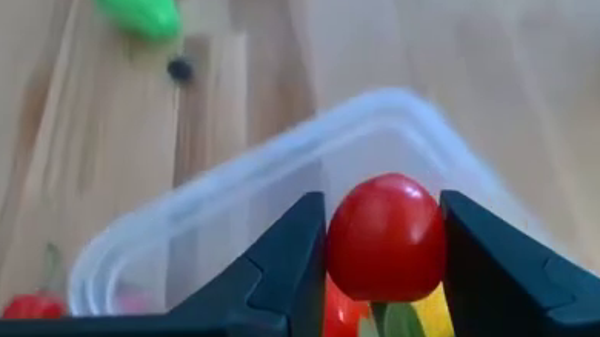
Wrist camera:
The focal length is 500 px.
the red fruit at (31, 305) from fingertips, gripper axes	left by 15.7cm, down by 10.5cm, forward by 9.5cm
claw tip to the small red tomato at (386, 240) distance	1.6cm
